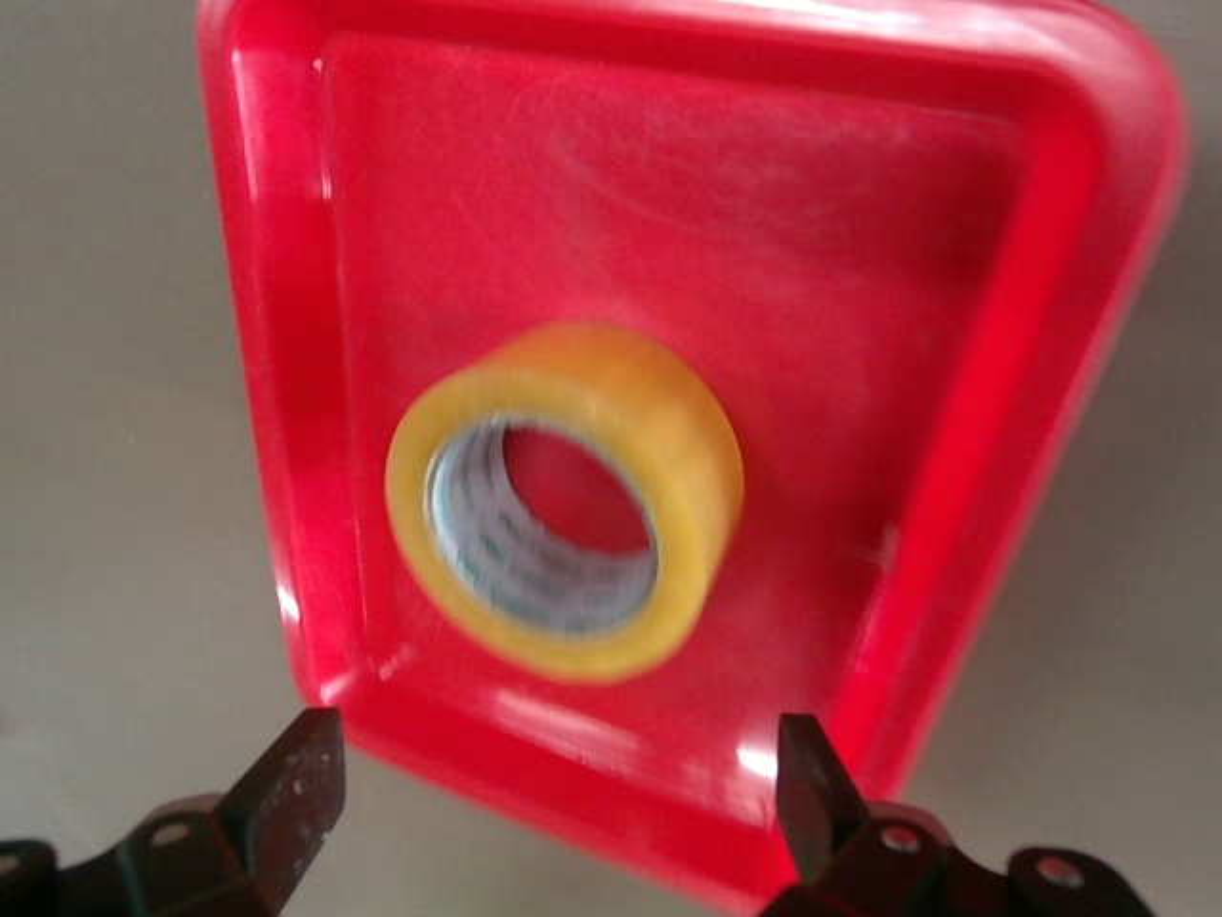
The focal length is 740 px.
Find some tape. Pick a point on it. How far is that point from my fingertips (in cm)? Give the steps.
Where the fingertips would meet: at (567, 730), depth ≈ 16.4 cm
Tape: at (575, 612), depth ≈ 26.2 cm
Forward = object depth - fingertip depth = 26.2 - 16.4 = 9.8 cm
Right of the fingertips ≈ -0.3 cm
Down from the fingertips ≈ -0.6 cm
Total distance = √(forward² + right² + down²) = √(9.8² + (-0.3)² + (-0.6)²) = 9.8 cm
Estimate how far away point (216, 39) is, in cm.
21.8
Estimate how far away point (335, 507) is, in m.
0.321
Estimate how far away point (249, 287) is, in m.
0.257
